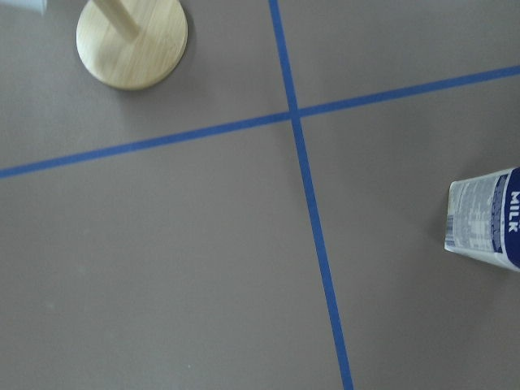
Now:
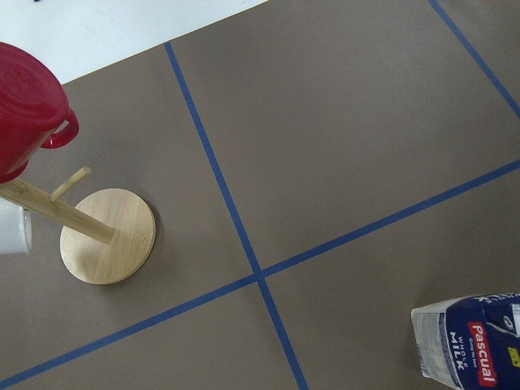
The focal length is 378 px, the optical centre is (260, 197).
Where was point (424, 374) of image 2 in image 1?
[446, 247]
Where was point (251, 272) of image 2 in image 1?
[287, 109]
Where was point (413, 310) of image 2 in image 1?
[453, 182]
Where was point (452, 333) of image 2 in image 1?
[515, 193]
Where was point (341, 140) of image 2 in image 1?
out of view
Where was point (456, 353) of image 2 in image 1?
[511, 215]
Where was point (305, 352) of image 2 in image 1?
[328, 201]
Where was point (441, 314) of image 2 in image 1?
[503, 176]
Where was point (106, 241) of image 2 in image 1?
[129, 39]
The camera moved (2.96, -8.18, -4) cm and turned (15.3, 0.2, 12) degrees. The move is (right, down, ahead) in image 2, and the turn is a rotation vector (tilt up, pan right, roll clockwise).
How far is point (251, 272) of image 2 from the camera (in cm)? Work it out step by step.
Match in image 1: (287, 109)
Lens distortion: small
Corrected for the turn = (287, 109) rotated by (-15.3, -0.2, -12) degrees = (277, 207)
Parallax in y = 207 - 272 = -65 px
Pixels from centre = 207 - 197 = 10 px
Depth = (focal length * move down - pixels from centre * move ahead) / parallax = (378 * (-8.18) - 10 * (-4)) / (-65) = (-3092.04 - (-40)) / (-65) = -3052.04 / (-65) = 47.0 cm
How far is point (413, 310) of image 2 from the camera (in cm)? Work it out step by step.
Match in image 1: (453, 182)
Lens distortion: small
Corrected for the turn = (453, 182) rotated by (-15.3, -0.2, -12) degrees = (457, 243)
Parallax in y = 243 - 310 = -67 px
Pixels from centre = 243 - 197 = 46 px
Depth = (focal length * move down - pixels from centre * move ahead) / parallax = (378 * (-8.18) - 46 * (-4)) / (-67) = (-3092.04 - (-184)) / (-67) = -2908.04 / (-67) = 43.4 cm
